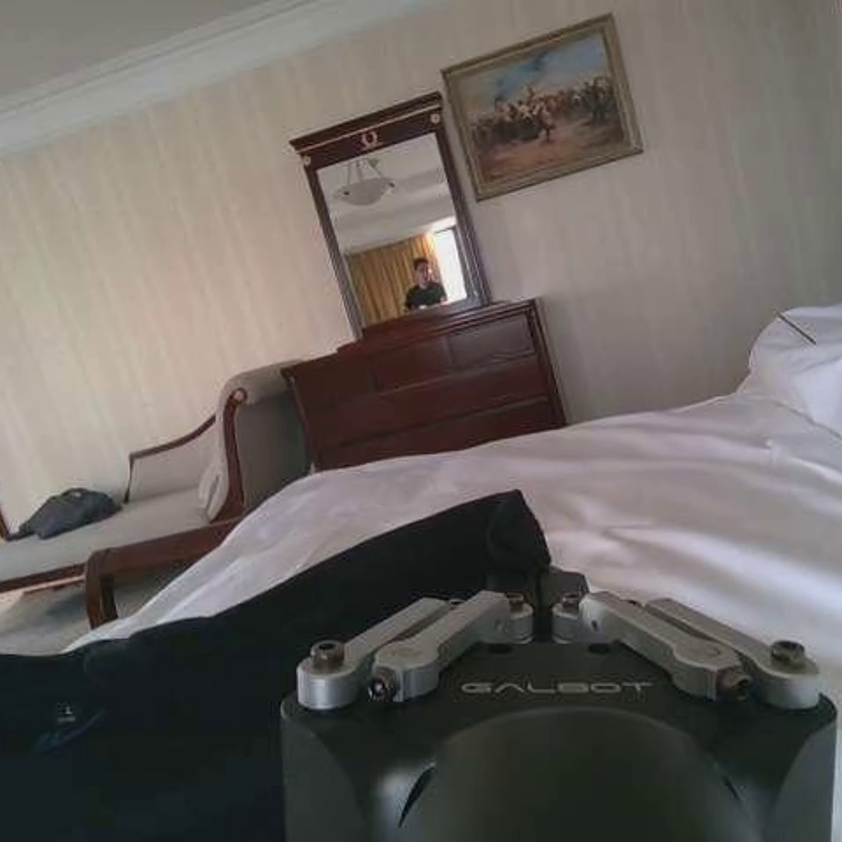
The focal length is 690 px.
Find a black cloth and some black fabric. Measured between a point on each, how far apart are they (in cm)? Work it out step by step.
Black cloth: at (420, 297), depth ~ 334.6 cm
Black fabric: at (79, 507), depth ~ 330.5 cm
Gap across the image ~ 194.2 cm
Depth gap = 334.6 - 330.5 = 4.1 cm
Total distance = sqrt(gap across the image**2 + depth gap**2) = sqrt(194.2**2 + 4.1**2) = 194.2 cm
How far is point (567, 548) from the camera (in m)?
0.76
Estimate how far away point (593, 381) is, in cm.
337.2
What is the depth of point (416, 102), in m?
3.12
